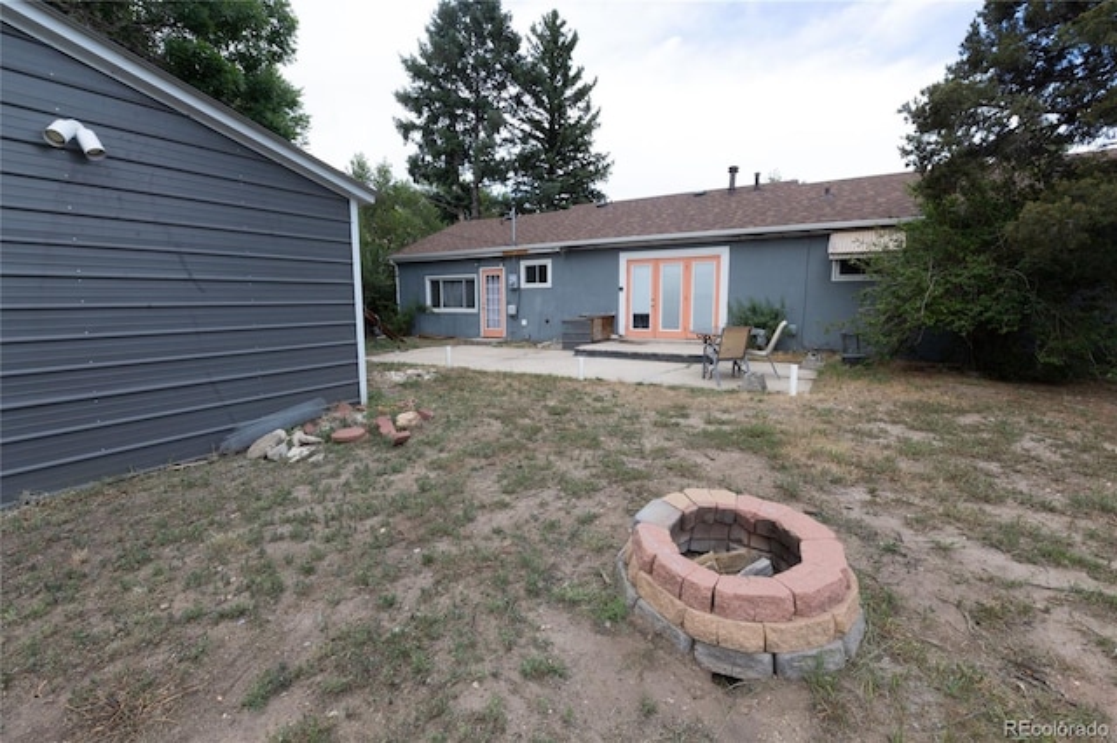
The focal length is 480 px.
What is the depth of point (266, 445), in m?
4.37
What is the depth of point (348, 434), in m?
4.55
